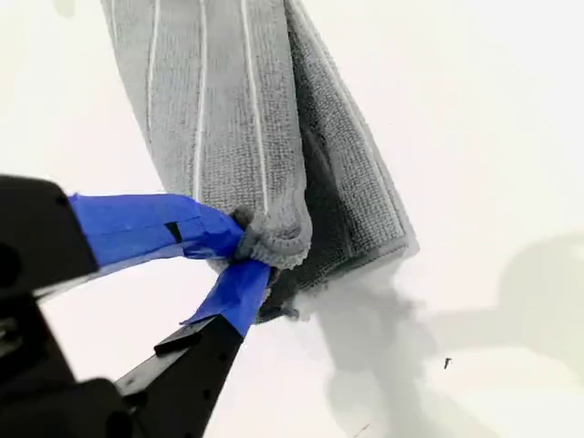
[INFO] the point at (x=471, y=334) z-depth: 18.0 centimeters
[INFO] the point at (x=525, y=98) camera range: 15.5 centimeters
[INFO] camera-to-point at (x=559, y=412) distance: 16.5 centimeters
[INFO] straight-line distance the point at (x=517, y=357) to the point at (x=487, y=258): 4.3 centimeters
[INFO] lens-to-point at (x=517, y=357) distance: 17.2 centimeters
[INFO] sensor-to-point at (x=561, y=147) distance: 15.2 centimeters
